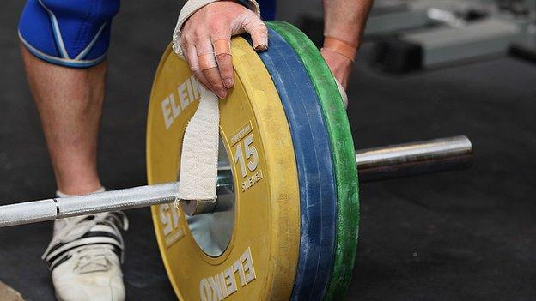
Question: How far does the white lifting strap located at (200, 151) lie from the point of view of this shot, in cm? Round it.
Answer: 216 centimeters

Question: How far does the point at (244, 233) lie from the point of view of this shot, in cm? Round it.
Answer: 211 centimeters

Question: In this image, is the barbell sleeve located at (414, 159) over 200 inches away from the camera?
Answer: nope

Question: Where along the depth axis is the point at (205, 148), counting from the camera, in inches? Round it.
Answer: 85 inches

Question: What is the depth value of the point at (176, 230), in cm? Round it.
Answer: 236 centimeters

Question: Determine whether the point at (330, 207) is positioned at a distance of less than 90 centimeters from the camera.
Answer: nope

